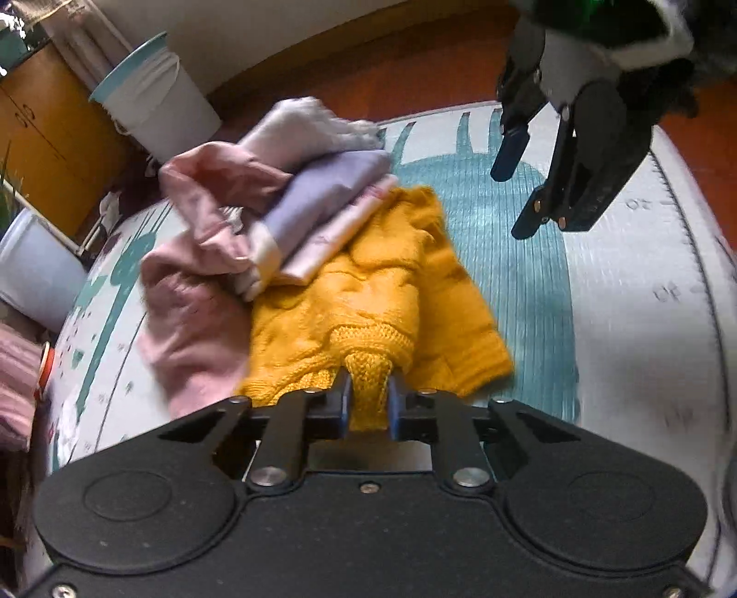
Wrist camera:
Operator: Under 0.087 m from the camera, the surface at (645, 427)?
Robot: no
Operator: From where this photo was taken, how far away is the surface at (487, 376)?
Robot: 0.220 m, roughly.
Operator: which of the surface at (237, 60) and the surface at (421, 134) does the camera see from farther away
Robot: The surface at (237, 60) is the more distant one.
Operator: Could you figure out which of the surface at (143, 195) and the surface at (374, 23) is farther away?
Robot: The surface at (143, 195).
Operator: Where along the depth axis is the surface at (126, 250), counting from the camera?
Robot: I'd say 0.740 m.
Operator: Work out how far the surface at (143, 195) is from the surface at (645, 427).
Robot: Approximately 1.345 m.
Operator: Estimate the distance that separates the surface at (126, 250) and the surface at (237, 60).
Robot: Somewhere around 0.851 m.
